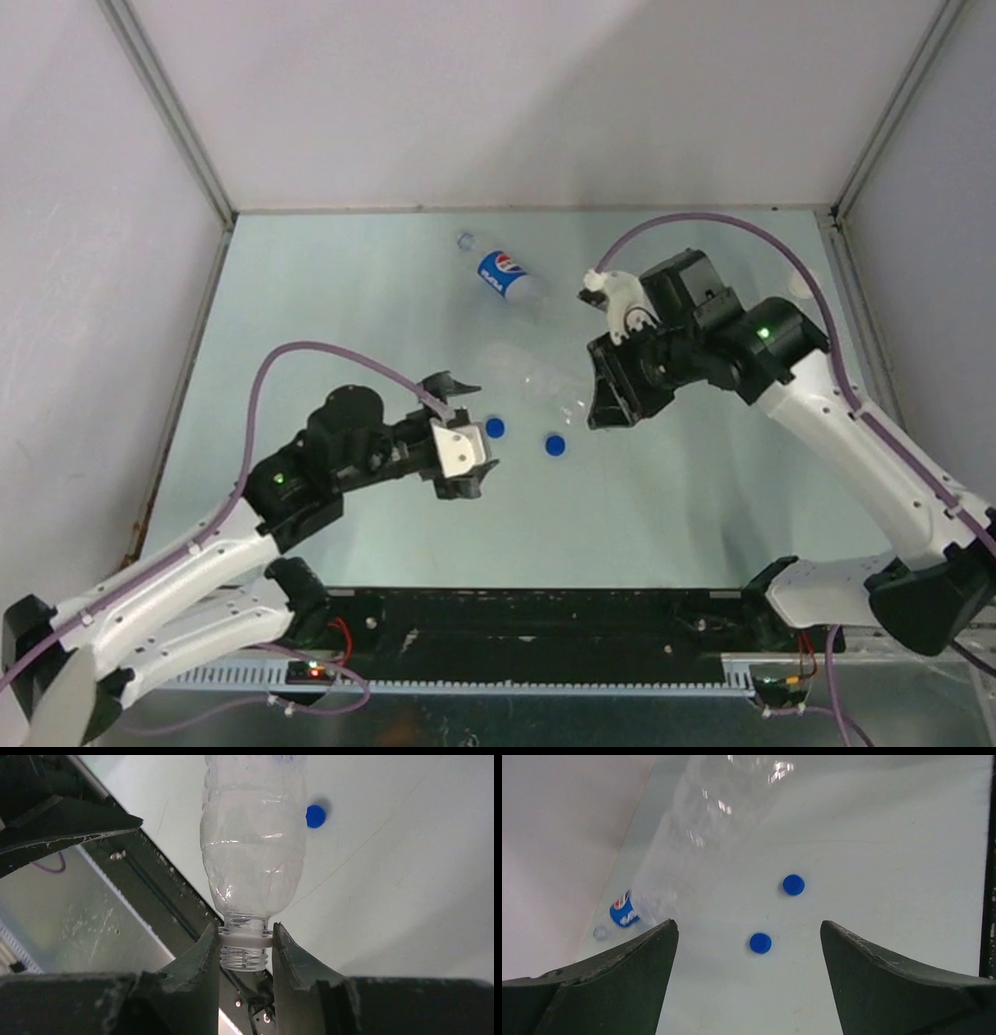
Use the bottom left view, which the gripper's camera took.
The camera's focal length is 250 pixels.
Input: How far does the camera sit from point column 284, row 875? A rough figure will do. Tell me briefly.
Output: It's roughly 13 centimeters from the lens.
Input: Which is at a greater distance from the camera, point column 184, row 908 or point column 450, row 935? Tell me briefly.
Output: The farther one is point column 184, row 908.
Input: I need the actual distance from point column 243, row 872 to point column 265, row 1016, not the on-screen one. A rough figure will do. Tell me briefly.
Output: The distance is about 37 centimeters.
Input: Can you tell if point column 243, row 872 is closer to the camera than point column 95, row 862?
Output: Yes.
